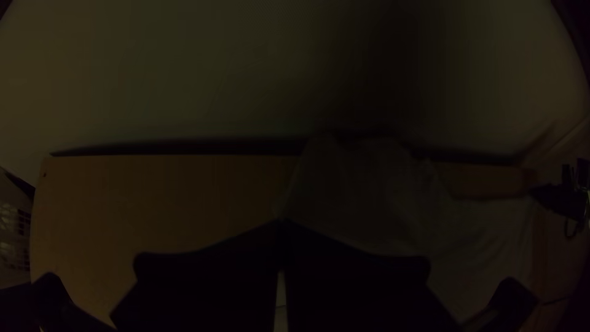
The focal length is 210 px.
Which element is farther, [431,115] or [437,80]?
[431,115]

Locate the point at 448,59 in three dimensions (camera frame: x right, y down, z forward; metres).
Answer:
(0.162, -0.105, 0.136)

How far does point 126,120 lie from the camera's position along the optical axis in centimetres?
17.8

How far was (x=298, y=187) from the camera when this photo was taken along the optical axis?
174mm

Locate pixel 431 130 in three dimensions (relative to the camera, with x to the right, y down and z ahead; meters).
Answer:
(0.196, -0.050, 0.224)

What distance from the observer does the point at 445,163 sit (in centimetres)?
23.9

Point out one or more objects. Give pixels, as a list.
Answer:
- shirt [369,196]

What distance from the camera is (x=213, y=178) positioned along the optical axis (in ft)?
0.649

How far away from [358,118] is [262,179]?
4.63 inches

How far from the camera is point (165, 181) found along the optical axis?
0.626 ft

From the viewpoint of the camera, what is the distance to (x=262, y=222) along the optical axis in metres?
0.183

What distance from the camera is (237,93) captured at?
0.172m

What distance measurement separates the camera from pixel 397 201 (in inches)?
7.03

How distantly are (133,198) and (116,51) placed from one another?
14.4 cm

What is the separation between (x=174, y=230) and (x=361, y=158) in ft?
0.607

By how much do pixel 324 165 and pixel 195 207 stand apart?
122 mm
